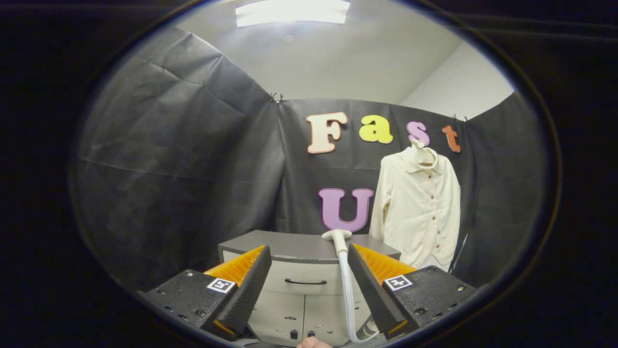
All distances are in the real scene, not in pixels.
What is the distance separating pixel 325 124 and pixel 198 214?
0.91 meters

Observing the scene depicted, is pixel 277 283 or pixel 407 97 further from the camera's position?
pixel 407 97

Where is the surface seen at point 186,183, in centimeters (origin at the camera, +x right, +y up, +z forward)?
(-39.5, -1.3, 37.9)

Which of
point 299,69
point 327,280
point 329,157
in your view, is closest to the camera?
point 327,280

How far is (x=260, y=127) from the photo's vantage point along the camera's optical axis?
824 millimetres

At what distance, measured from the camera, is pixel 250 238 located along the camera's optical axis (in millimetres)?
484

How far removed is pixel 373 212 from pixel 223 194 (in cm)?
60.5

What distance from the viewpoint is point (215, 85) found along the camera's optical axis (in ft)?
1.40

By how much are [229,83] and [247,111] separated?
209 mm

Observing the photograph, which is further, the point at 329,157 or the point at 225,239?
the point at 329,157

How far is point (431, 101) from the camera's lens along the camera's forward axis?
155.6 cm

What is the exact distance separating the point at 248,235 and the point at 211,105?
1.904 feet

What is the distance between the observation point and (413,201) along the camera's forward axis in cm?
50.5

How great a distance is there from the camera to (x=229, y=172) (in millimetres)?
600

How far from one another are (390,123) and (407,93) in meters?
2.12

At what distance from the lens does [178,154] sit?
33.9 centimetres

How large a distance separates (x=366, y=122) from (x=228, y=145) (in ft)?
2.84

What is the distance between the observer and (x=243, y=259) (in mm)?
112

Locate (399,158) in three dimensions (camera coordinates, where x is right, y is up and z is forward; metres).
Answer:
(0.355, 0.101, 0.573)

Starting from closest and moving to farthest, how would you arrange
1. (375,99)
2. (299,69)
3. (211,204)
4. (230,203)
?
1. (211,204)
2. (230,203)
3. (299,69)
4. (375,99)

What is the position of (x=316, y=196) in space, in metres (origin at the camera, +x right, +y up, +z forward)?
(0.026, -0.110, 0.911)

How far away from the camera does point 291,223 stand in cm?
84.7

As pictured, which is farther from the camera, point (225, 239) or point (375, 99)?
point (375, 99)
